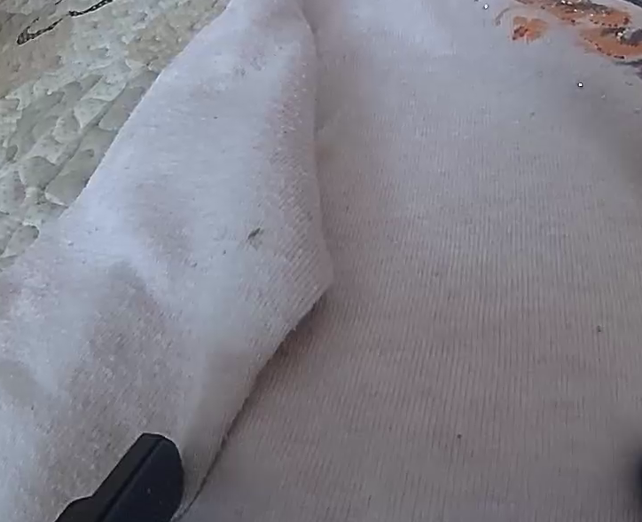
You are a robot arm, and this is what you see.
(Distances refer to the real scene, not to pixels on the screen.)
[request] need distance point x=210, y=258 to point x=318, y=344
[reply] about 0.037 m
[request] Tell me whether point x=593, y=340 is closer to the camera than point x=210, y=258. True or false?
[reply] true
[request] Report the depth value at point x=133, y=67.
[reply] about 0.274 m
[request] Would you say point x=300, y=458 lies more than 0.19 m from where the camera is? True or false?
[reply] false
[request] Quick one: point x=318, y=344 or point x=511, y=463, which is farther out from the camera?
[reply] point x=318, y=344
